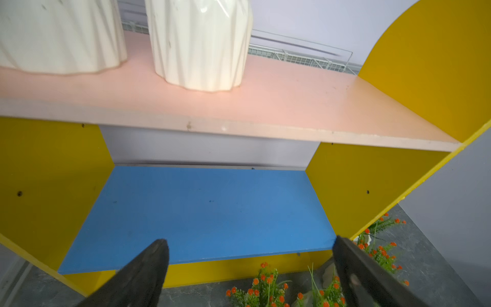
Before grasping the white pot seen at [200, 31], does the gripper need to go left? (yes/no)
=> yes
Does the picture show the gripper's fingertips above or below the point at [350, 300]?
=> above
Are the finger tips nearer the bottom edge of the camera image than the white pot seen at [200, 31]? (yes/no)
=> yes
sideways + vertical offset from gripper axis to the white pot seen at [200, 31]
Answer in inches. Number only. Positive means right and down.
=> (-1.4, -4.2)
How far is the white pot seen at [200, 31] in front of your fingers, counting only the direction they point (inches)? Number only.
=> 3.7
